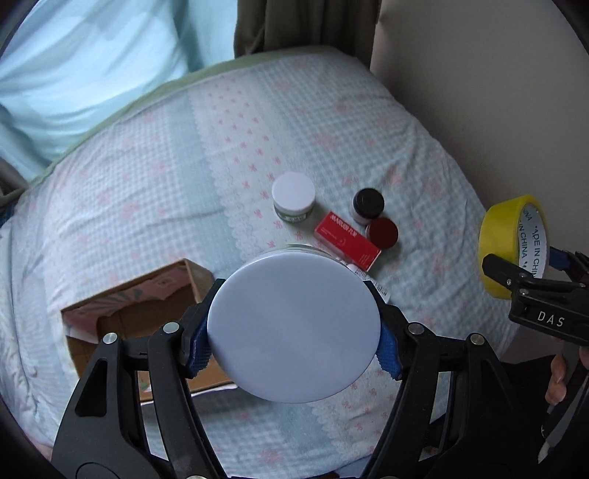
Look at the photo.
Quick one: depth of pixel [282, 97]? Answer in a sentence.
In camera coordinates, pixel [282, 97] has a depth of 48.2 centimeters.

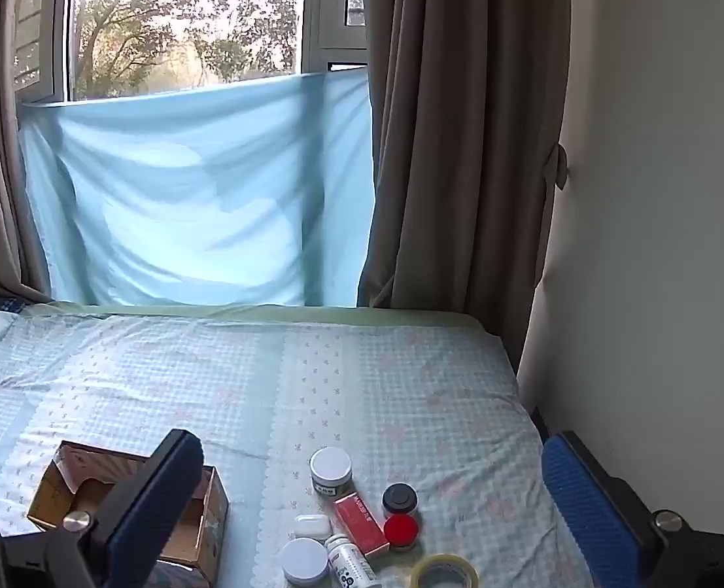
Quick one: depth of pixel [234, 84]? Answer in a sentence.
In camera coordinates, pixel [234, 84] has a depth of 101.0 centimeters.

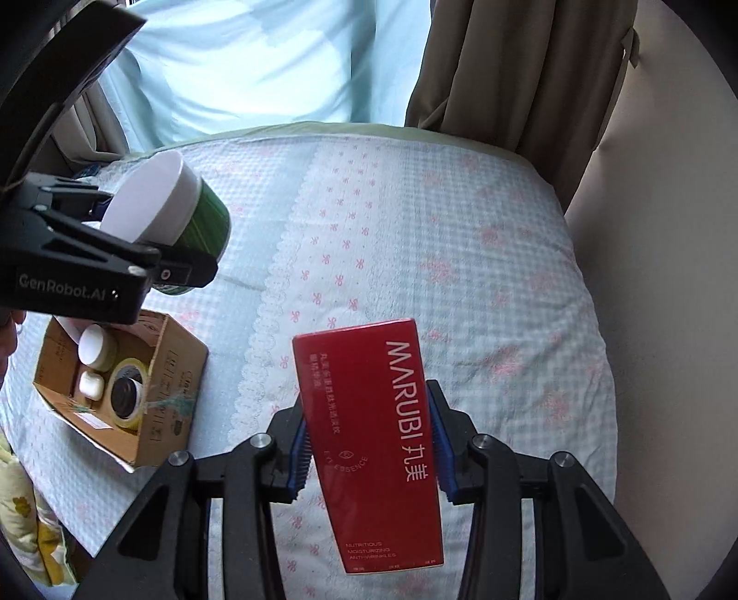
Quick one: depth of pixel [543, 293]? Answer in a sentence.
In camera coordinates, pixel [543, 293] has a depth of 36.7 centimeters.

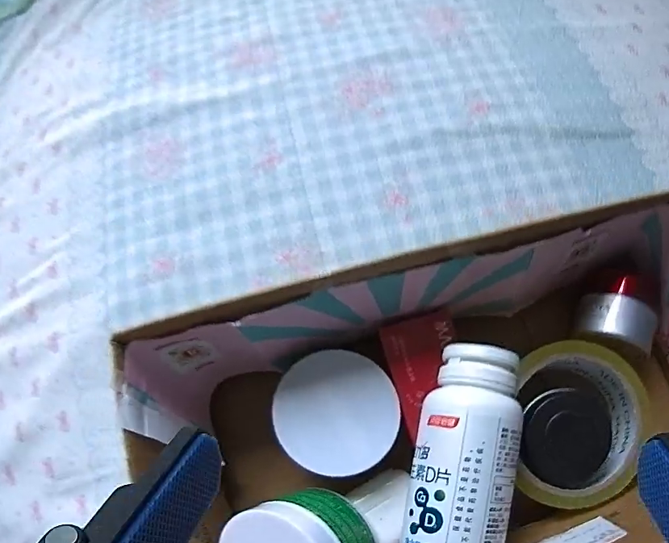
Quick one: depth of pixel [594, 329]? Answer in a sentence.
In camera coordinates, pixel [594, 329] has a depth of 25.1 centimeters.

